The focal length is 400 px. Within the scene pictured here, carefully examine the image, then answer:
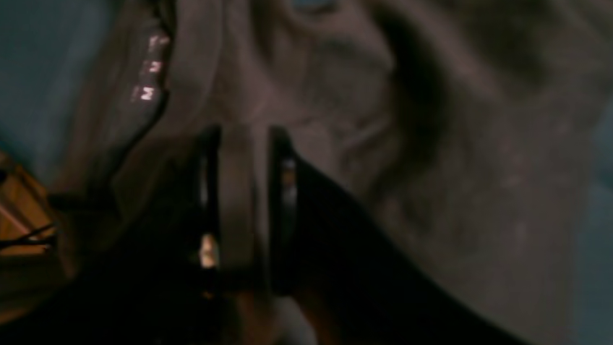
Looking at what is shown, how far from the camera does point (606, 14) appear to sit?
6.35 inches

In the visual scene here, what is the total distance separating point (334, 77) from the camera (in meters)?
0.170

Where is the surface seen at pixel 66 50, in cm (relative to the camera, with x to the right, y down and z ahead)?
(-17.1, -8.7, 26.3)

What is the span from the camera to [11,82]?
0.909 ft

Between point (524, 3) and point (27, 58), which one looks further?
point (27, 58)

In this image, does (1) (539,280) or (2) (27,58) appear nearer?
(1) (539,280)

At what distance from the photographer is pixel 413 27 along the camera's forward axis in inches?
6.56

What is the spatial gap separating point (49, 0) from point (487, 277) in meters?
0.330

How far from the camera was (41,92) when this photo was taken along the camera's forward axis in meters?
0.265

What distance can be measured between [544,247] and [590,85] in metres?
0.061

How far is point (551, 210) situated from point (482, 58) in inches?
2.43

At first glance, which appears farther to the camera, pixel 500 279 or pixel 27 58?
pixel 27 58

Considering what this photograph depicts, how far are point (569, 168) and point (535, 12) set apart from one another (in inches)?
2.35

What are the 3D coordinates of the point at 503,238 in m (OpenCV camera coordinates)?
(0.068, 0.023, 0.150)

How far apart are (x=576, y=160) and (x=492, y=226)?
0.126ft

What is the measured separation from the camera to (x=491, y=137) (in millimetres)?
154

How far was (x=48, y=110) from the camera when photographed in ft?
0.857

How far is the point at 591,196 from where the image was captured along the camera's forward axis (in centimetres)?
15.4

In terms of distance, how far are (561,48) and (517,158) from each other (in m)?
0.044

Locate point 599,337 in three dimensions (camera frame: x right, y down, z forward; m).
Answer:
(0.103, 0.059, 0.155)

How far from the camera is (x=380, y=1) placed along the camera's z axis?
6.79 inches
